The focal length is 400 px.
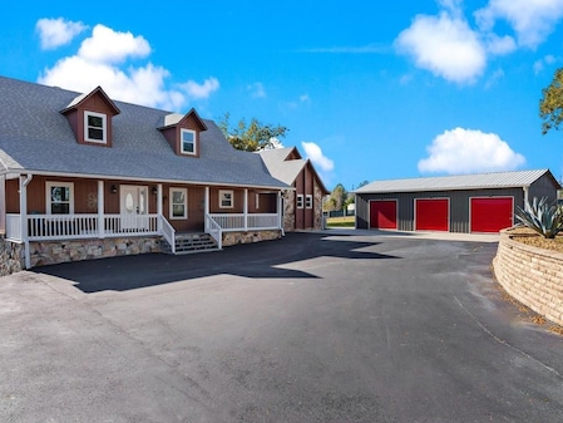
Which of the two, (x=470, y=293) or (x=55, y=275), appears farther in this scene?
(x=55, y=275)

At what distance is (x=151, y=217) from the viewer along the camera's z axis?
1648cm

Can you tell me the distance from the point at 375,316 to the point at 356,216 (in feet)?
85.5

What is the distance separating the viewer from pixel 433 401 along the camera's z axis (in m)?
4.25

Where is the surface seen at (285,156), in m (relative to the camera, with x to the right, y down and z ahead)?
(0.26, -4.49, 32.74)

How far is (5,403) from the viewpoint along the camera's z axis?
4.05 metres

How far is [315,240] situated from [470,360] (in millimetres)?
16454

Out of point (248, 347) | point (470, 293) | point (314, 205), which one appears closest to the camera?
point (248, 347)

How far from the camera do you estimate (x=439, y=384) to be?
4.64 m

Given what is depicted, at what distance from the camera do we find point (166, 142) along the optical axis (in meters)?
20.6

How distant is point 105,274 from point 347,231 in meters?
20.1

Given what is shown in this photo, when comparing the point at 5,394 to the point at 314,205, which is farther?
the point at 314,205

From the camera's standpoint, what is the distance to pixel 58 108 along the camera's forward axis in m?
17.9

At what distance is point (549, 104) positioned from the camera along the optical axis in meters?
29.5

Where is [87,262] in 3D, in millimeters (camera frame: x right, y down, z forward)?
(-6746, 1787, 13533)

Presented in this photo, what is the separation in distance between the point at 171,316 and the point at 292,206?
22.4 meters

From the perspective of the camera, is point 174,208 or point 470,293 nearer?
point 470,293

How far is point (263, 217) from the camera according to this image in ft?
72.0

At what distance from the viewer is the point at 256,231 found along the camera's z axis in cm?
2120

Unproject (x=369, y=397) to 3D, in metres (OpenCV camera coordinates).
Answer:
(0.95, 2.02, 4.31)

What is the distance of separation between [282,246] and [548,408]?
592 inches

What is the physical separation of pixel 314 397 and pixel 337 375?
641 mm

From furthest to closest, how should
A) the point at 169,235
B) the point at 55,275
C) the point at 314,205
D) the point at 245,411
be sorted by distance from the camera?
the point at 314,205 > the point at 169,235 > the point at 55,275 > the point at 245,411
